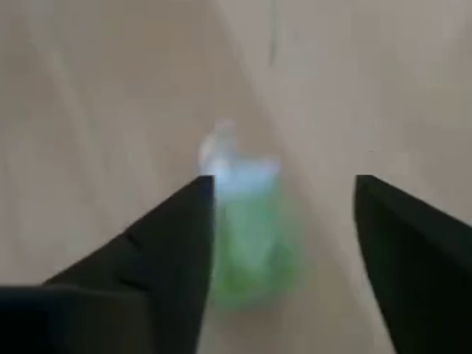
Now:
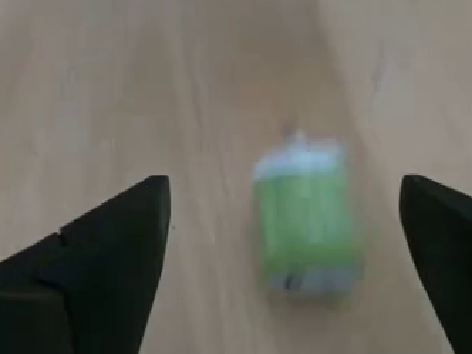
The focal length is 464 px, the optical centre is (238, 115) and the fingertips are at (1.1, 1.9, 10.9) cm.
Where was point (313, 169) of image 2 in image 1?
[252, 193]
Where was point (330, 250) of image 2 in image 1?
[272, 269]
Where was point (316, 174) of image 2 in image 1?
[255, 197]
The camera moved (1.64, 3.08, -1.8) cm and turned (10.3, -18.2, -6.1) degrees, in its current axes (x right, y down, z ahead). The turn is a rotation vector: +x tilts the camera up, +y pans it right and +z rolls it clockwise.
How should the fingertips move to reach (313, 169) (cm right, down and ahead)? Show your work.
Match in image 1: (252, 193)
Lens distortion: small
Corrected for the turn = (252, 193) rotated by (-10.3, 18.2, 6.1) degrees = (397, 300)
Shift in y = 300 - 169 = 131 px
Pixels from centre = 300 - 115 = 185 px
Depth = (focal length · move down - pixels from centre · move ahead) / shift = (464 · 3.08 - 185 · (-1.8)) / 131 = (1429.12 - (-333)) / 131 = 1762.12 / 131 = 13.5 cm
Right of the camera = (x - centre x) · depth / focal length = (313 - 238) · 13.5 / 464 = 2.2 cm
Down from the camera = (y - centre y) · depth / focal length = (169 - 115) · 13.5 / 464 = 1.6 cm
From the fingertips = (right, down, depth) - fingertips = (2.2, 1.6, 13.5) - (1.1, 1.9, 10.9) = (1.1, -0.3, 2.6) cm
Would closing now pinch that exact spot? no
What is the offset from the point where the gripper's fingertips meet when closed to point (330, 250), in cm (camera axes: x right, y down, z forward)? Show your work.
Match in image 1: (272, 269)
Lens distortion: small
Corrected for the turn = (272, 269) rotated by (-10.3, 18.2, 6.1) degrees = (414, 398)
Shift in y = 398 - 250 = 148 px
Pixels from centre = 398 - 115 = 283 px
Depth = (focal length · move down - pixels from centre · move ahead) / shift = (464 · 3.08 - 283 · (-1.8)) / 148 = (1429.12 - (-509.4)) / 148 = 1938.52 / 148 = 13.1 cm
Right of the camera = (x - centre x) · depth / focal length = (330 - 238) · 13.1 / 464 = 2.6 cm
Down from the camera = (y - centre y) · depth / focal length = (250 - 115) · 13.1 / 464 = 3.8 cm
From the fingertips = (right, down, depth) - fingertips = (2.6, 3.8, 13.1) - (1.1, 1.9, 10.9) = (1.5, 1.9, 2.2) cm
Would closing now pinch that exact spot? no
